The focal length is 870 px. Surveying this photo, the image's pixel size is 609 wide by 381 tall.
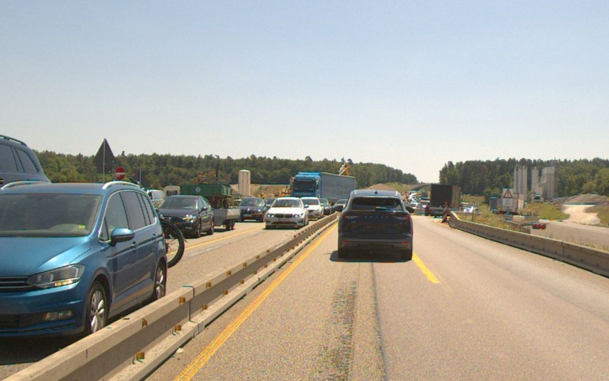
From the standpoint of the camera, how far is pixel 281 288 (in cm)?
1426

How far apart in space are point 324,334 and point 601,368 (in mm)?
3109

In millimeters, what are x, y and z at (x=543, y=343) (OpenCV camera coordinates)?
(2533, 1551, 9081)

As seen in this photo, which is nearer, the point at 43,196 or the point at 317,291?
the point at 43,196

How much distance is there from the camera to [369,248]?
1989 centimetres

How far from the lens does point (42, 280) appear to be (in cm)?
894

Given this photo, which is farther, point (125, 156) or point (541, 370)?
point (125, 156)

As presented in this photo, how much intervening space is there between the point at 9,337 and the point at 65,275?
1.00 meters

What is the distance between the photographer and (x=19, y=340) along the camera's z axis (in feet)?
30.4

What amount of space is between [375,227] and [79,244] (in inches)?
434

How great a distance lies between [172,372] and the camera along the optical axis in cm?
763

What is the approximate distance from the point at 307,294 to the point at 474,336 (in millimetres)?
4329

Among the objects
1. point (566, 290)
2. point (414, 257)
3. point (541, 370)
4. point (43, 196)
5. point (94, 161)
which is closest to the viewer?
point (541, 370)

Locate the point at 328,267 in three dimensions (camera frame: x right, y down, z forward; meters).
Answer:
(0.49, 1.54, 18.23)

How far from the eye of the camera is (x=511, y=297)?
13646mm

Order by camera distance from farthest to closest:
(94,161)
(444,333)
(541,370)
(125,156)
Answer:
1. (125,156)
2. (94,161)
3. (444,333)
4. (541,370)

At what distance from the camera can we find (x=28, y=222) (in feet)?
36.4

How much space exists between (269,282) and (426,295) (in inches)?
124

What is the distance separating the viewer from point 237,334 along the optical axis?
975 cm

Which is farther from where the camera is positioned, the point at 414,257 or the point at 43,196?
the point at 414,257

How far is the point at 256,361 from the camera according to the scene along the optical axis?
321 inches

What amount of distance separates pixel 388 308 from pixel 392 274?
5.14 meters

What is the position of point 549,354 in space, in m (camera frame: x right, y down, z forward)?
(2.42, 1.55, 8.47)
